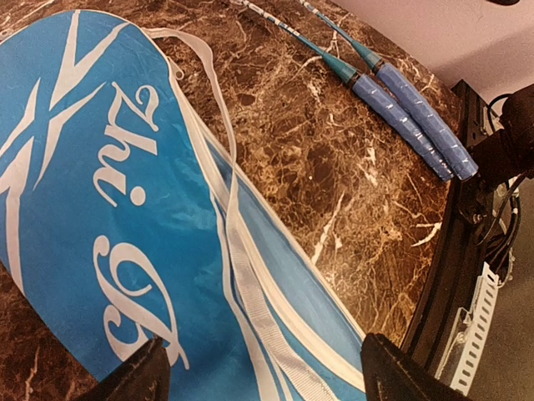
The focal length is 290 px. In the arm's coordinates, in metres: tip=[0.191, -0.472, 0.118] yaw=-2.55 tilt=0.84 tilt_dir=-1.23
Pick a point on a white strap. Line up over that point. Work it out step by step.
White strap: at (253, 301)
Spot straight below the gripper: (231, 336)
Gap right in the picture ~ 0.015 m
Gap up in the picture ~ 0.024 m
Picture right, in the arm's axes = (cos(yaw), sin(yaw)) = (cos(-2.55), sin(-2.55)) = (-0.830, -0.558)
Picture up, in the arm's axes = (-sin(yaw), cos(yaw)) = (0.558, -0.830)
Move = gap right * picture right + gap up * picture up = 0.015 * (-0.830, -0.558) + 0.024 * (0.558, -0.830) = (0.001, -0.028) m
Target = tip + move = (0.191, -0.472) + (0.001, -0.028) = (0.192, -0.500) m
Length of the move = sqrt(0.001**2 + (-0.028)**2) = 0.028 m
Lined up to begin with (within 0.02 m)? 0.028 >= 0.02, so no
